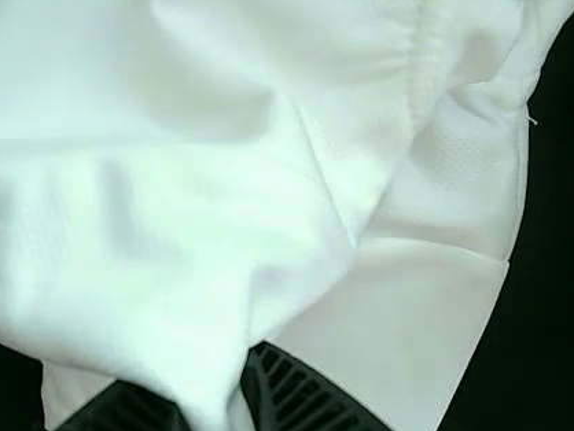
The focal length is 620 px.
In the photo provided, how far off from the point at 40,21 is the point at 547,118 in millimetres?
146

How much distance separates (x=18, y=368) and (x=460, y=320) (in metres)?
0.133

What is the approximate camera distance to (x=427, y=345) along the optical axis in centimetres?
18.6

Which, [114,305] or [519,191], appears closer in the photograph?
[114,305]

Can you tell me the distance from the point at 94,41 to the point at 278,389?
92 millimetres

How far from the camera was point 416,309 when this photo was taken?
0.183 meters

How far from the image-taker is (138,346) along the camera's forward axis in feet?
0.368

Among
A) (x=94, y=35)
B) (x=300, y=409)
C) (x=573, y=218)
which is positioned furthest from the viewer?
(x=573, y=218)

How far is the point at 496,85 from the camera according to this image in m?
0.175

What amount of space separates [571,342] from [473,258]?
0.161 feet

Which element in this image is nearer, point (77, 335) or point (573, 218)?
point (77, 335)

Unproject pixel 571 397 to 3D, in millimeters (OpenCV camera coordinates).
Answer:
(90, 58, 202)

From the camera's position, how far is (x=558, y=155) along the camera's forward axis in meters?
0.197

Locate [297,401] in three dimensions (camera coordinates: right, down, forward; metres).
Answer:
(0.002, 0.032, 0.106)

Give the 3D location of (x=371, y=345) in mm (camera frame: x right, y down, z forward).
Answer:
(25, 38, 182)

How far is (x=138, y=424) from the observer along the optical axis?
0.100 m

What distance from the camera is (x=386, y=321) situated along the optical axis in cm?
18.2

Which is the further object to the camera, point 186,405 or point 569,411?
point 569,411

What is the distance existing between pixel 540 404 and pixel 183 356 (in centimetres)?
13.7

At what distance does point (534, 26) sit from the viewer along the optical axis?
175 millimetres

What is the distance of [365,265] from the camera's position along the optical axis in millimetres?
178

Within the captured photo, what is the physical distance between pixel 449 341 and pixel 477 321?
10 millimetres

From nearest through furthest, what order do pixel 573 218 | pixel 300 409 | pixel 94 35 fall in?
pixel 300 409 → pixel 94 35 → pixel 573 218
